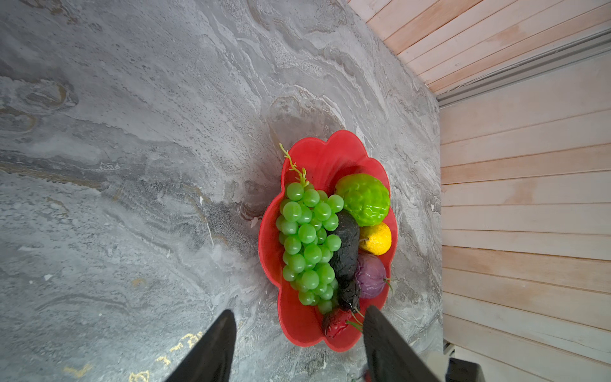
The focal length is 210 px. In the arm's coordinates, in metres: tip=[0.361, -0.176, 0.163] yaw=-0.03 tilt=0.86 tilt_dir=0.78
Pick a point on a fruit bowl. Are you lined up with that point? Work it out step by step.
Fruit bowl: pixel (336, 158)
Spot straight below the gripper: (200, 268)
Error right in the image ≈ 0.162 m
Error up in the image ≈ 0.124 m
Image right, in the arm's axes = (cos(yaw), sin(yaw)) = (cos(-0.03), sin(-0.03)) = (1.000, -0.030)
Image up, in the arm's axes = (-sin(yaw), cos(yaw)) = (0.030, 1.000)
Move = error right × image right + error up × image up = 0.162 × (1.000, -0.030) + 0.124 × (0.030, 1.000) = (0.166, 0.119) m
New position = tip + move = (0.361, -0.176) + (0.166, 0.119) = (0.527, -0.057) m
Distance to move = √(0.166² + 0.119²) = 0.204 m
Lined up (within 0.02 m)? 0.204 ≥ 0.02, so no
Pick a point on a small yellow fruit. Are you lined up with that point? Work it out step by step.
Small yellow fruit: pixel (376, 237)
Spot straight below the gripper: (200, 268)
Error right in the image ≈ 0.218 m
Error up in the image ≈ 0.021 m
Image right, in the arm's axes = (cos(yaw), sin(yaw)) = (cos(-0.03), sin(-0.03)) = (1.000, -0.030)
Image up, in the arm's axes = (-sin(yaw), cos(yaw)) = (0.030, 1.000)
Move = error right × image right + error up × image up = 0.218 × (1.000, -0.030) + 0.021 × (0.030, 1.000) = (0.219, 0.014) m
New position = tip + move = (0.361, -0.176) + (0.219, 0.014) = (0.580, -0.162) m
Distance to move = √(0.219² + 0.014²) = 0.219 m
Lined up (within 0.02 m)? 0.219 ≥ 0.02, so no
